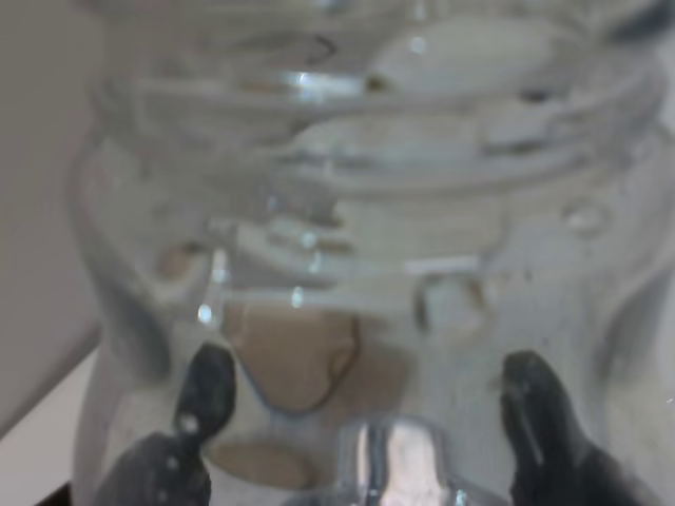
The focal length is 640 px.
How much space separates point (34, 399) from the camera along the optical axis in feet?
1.187

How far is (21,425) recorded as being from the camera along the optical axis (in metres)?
0.358

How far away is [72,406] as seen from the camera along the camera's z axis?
34.7cm

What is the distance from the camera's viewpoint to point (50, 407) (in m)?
0.354

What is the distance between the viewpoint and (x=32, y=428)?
1.159 ft
